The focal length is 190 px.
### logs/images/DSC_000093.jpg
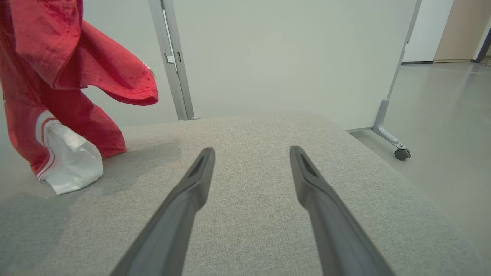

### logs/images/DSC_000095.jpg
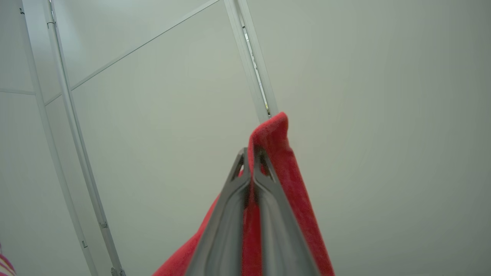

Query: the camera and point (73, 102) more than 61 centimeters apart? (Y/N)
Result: Y
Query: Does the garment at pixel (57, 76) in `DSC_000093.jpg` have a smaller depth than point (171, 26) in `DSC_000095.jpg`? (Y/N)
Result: Y
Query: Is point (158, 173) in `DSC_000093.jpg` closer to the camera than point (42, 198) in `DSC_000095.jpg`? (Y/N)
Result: Y
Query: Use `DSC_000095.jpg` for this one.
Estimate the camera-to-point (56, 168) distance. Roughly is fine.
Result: 86 centimeters
